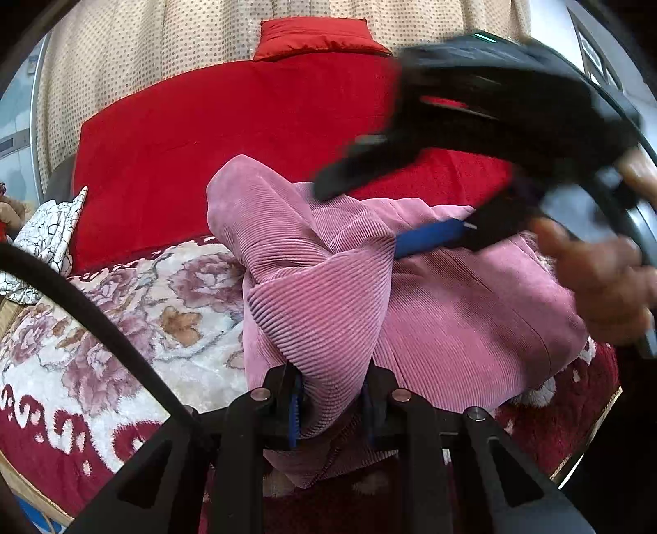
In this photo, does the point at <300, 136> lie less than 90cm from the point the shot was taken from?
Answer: Yes.
